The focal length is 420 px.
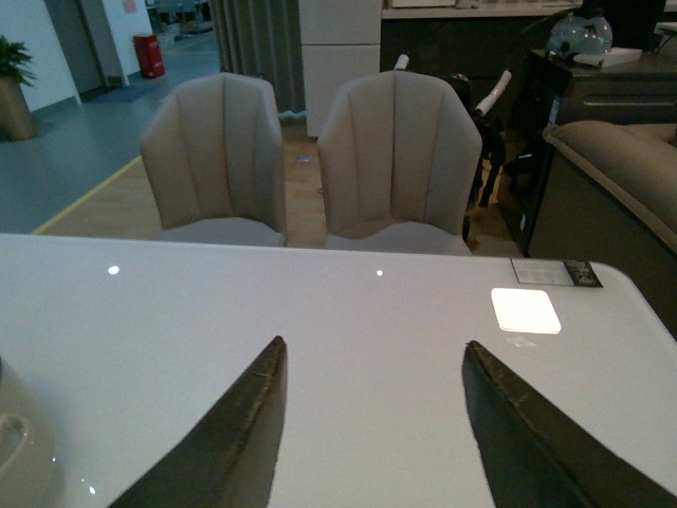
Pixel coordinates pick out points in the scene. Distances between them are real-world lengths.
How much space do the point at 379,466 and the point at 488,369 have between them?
40.4 centimetres

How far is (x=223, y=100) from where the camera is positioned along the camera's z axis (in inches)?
45.66

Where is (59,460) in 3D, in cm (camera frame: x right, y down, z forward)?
(-30.0, 21.8, 44.9)

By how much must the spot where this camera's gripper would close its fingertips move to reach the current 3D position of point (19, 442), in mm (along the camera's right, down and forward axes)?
(-269, 128, 241)

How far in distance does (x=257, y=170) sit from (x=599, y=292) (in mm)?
899

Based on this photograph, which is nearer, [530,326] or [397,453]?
[397,453]

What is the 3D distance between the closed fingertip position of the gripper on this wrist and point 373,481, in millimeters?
386

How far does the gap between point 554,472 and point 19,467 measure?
0.429m

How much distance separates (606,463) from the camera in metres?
0.064

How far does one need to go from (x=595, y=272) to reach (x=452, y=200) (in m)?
0.500

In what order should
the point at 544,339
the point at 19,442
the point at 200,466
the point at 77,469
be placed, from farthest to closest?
1. the point at 544,339
2. the point at 77,469
3. the point at 19,442
4. the point at 200,466

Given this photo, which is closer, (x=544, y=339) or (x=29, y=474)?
(x=29, y=474)

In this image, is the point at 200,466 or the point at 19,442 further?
the point at 19,442

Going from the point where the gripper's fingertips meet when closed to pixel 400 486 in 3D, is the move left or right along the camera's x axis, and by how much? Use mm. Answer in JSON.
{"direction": "right", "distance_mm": 55}

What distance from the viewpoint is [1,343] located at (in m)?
0.600

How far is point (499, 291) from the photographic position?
2.271 feet

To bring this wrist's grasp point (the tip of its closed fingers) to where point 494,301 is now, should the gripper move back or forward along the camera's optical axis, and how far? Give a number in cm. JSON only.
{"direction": "forward", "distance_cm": 57.1}

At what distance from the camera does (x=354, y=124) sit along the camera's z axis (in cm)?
112.0

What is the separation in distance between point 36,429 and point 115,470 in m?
0.090

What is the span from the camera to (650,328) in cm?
61.9

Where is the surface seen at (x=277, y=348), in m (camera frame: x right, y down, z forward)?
(-0.014, 0.020, 0.095)

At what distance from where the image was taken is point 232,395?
78 millimetres

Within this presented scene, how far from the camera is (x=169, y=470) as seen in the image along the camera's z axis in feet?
0.203

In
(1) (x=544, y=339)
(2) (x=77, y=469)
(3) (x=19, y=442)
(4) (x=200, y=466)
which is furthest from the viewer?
(1) (x=544, y=339)

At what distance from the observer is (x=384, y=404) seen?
1.665ft

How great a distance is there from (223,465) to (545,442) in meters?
0.051

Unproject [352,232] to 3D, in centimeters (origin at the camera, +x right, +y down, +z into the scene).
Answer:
(4.3, -8.1, 128.2)
